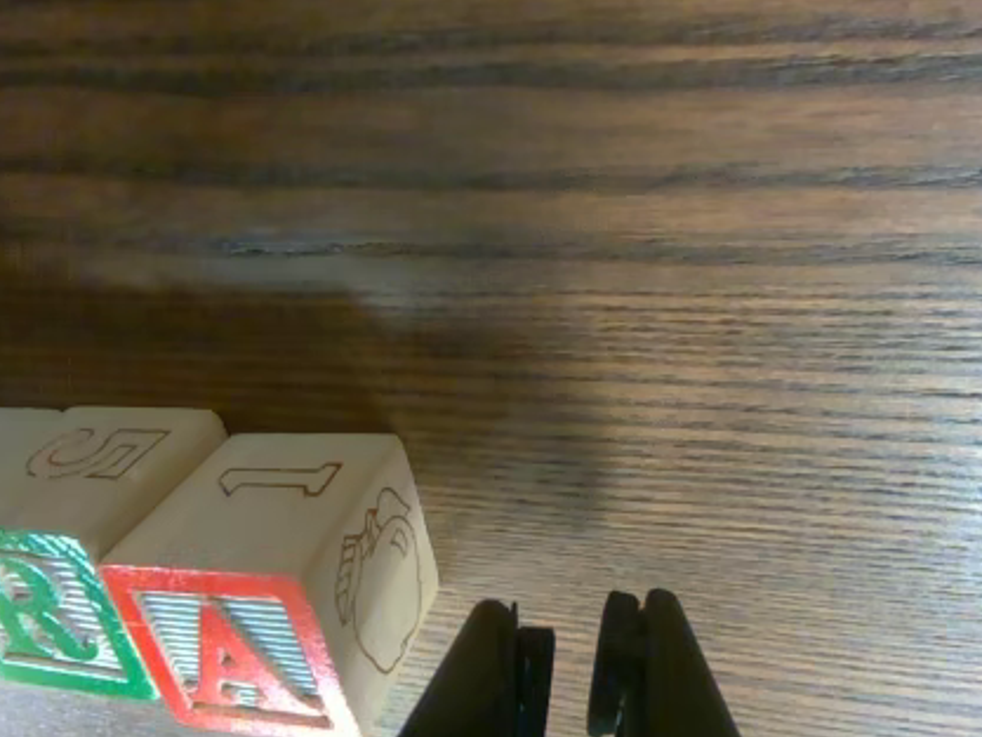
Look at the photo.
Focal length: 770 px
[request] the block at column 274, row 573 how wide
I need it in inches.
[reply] 1.8
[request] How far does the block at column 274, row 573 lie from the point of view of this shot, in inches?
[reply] 3.5
